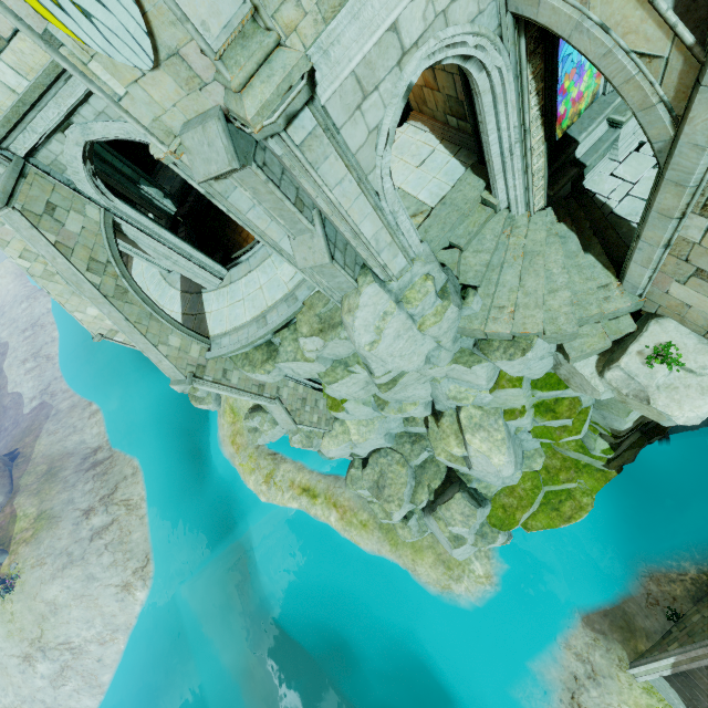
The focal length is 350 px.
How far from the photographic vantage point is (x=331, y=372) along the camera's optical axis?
42.3ft

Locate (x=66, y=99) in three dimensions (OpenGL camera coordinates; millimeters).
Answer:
(-6421, 5703, -7918)

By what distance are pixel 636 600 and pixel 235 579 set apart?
29.8 metres

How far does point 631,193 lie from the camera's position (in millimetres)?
10008

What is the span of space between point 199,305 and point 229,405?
18.7 meters

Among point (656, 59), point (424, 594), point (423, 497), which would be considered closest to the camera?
point (656, 59)

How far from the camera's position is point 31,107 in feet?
25.5

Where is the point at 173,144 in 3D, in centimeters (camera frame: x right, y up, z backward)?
(-273, 316, -534)

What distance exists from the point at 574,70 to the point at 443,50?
26.8 feet

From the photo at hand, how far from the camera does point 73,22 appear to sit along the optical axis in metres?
3.89

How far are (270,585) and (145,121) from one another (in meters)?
30.6

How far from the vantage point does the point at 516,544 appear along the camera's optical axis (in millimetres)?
20125

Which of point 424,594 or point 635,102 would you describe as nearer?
point 635,102

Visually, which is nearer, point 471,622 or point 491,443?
point 491,443

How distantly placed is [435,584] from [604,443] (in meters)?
12.6

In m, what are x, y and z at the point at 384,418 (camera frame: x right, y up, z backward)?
(1.64, -3.50, -19.12)

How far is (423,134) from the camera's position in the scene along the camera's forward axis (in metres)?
11.6

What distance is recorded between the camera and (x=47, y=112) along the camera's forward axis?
804 centimetres

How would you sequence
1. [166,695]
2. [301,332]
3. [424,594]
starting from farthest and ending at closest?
1. [166,695]
2. [424,594]
3. [301,332]

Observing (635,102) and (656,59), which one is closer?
(656,59)

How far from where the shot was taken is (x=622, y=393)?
9.17m

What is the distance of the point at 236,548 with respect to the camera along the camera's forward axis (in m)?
32.6

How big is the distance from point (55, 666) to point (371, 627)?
27.0 metres
